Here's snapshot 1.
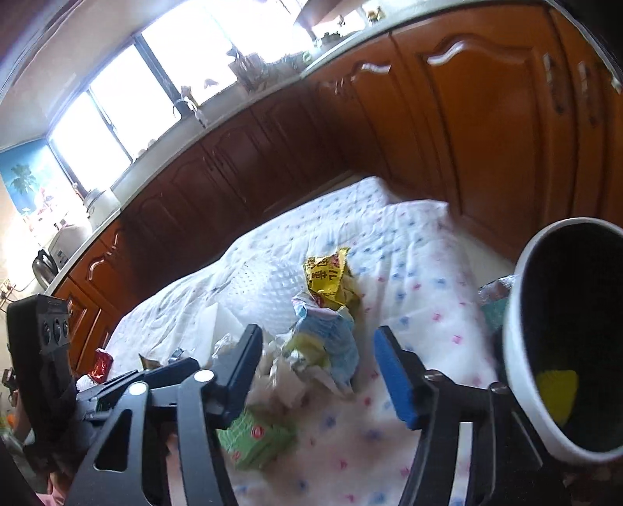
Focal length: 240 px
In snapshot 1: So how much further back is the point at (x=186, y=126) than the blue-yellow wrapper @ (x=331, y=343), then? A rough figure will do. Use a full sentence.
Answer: The point at (x=186, y=126) sits deeper in the scene than the blue-yellow wrapper @ (x=331, y=343), by 1281 millimetres.
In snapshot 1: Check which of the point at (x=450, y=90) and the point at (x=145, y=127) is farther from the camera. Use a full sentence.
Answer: Of the point at (x=450, y=90) and the point at (x=145, y=127), the more distant from the viewpoint is the point at (x=145, y=127).
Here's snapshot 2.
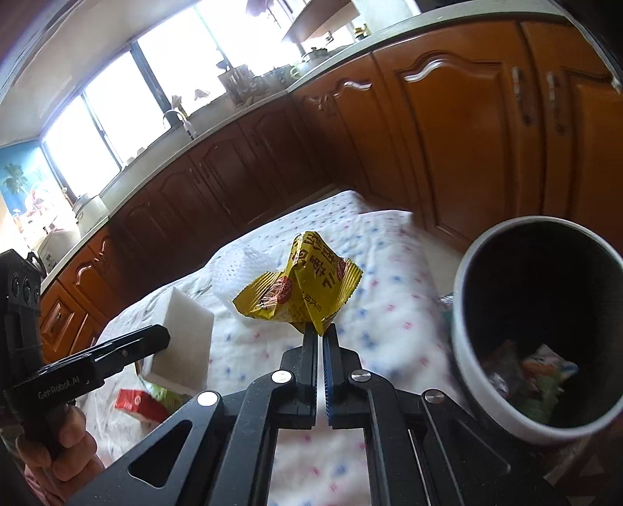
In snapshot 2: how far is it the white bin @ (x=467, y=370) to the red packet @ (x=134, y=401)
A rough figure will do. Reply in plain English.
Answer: Straight-line distance, the white bin @ (x=467, y=370) to the red packet @ (x=134, y=401): 321 millimetres.
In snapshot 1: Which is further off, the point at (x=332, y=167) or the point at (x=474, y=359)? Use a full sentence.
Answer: Of the point at (x=332, y=167) and the point at (x=474, y=359), the one farther from the camera is the point at (x=332, y=167).
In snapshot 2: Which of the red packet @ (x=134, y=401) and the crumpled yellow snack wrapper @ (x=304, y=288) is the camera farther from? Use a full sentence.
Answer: As for the red packet @ (x=134, y=401) and the crumpled yellow snack wrapper @ (x=304, y=288), the farther away is the red packet.
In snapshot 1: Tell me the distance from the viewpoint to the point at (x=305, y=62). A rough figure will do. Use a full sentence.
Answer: The distance between the lens and the point at (x=305, y=62) is 1193 millimetres.
